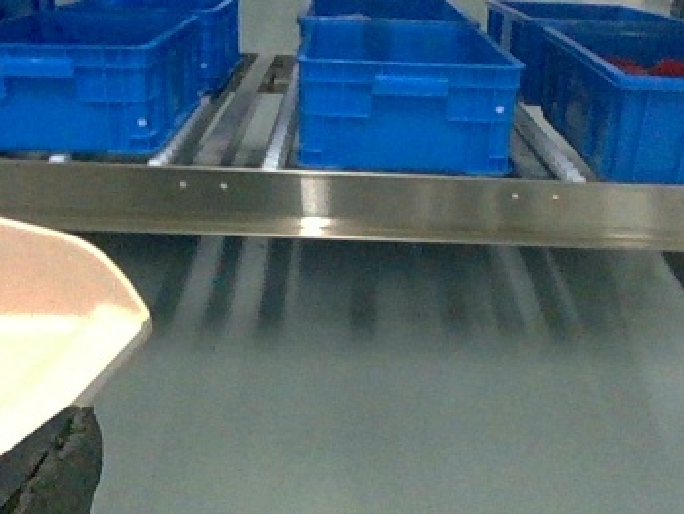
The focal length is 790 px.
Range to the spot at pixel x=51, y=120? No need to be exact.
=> The camera is 1.15 meters from the spot at pixel x=51, y=120.
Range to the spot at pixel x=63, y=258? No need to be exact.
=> The camera is 0.29 meters from the spot at pixel x=63, y=258.
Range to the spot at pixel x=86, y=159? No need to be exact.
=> The camera is 1.19 meters from the spot at pixel x=86, y=159.
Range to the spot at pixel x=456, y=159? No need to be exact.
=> The camera is 1.14 meters from the spot at pixel x=456, y=159.
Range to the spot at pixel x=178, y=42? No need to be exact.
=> The camera is 1.31 meters from the spot at pixel x=178, y=42.
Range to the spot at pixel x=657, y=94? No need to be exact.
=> The camera is 1.08 meters from the spot at pixel x=657, y=94.
